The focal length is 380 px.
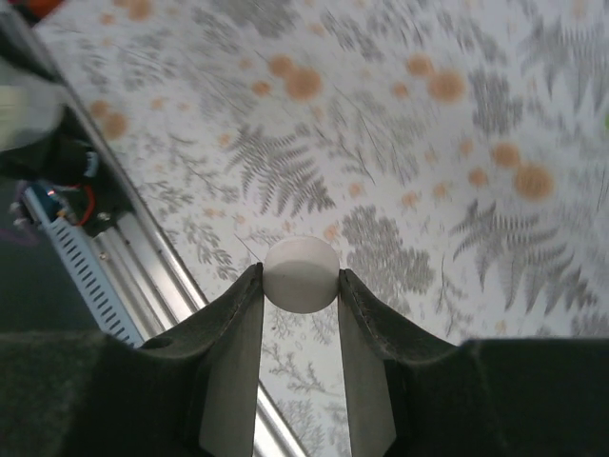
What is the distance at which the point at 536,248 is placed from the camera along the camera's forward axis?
391 millimetres

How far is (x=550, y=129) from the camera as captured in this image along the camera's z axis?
0.409 metres

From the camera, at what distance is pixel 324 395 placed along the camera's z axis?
404 mm

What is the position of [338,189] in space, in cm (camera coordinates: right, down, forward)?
(3.8, -4.4, 44.1)

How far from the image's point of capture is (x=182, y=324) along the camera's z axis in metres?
0.089

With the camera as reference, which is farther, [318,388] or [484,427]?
[318,388]

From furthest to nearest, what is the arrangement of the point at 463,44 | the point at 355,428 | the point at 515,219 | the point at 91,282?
the point at 91,282 → the point at 463,44 → the point at 515,219 → the point at 355,428

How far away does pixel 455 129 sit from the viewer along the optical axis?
0.428 metres

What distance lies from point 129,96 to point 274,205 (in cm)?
26.8

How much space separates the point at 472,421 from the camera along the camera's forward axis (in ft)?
0.129

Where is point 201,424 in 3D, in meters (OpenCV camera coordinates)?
(-0.018, 0.033, 0.063)

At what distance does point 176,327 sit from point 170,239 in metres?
0.407

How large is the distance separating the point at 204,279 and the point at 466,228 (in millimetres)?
308

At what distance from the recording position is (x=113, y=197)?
487 mm

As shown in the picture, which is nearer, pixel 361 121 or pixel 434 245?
pixel 434 245

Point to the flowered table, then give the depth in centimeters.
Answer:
[457, 143], 42.5 centimeters

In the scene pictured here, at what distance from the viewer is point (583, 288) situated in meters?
0.377

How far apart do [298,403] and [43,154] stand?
0.393 meters
